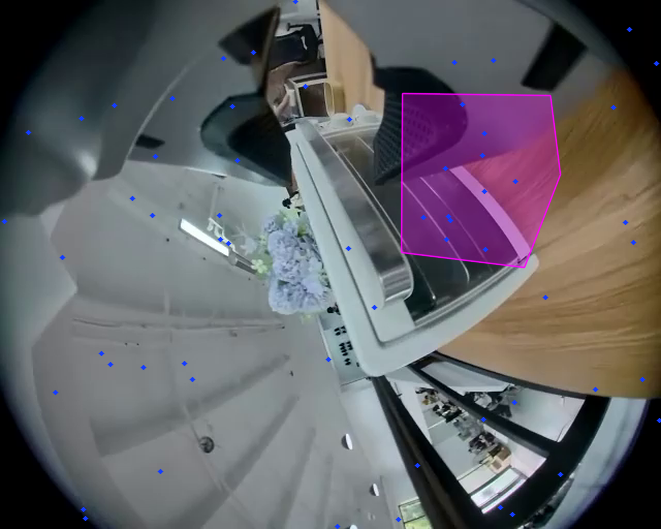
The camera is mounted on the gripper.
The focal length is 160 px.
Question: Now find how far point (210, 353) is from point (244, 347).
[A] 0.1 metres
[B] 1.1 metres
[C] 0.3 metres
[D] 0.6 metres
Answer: B

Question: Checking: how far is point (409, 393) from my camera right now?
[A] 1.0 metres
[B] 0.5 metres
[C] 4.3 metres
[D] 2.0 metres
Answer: C

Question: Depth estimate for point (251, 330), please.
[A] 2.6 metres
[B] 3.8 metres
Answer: B

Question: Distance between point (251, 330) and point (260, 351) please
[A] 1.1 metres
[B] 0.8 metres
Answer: B

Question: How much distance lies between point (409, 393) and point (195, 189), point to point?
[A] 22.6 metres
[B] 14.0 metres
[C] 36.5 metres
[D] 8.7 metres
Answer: D

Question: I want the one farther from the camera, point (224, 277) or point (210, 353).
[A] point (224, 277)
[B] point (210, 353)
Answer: A

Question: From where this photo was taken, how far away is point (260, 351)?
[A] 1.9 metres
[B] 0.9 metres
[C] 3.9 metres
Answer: C

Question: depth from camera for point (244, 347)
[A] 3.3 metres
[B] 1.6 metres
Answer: A

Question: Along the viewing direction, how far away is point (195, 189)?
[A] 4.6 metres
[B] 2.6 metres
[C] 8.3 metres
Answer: B

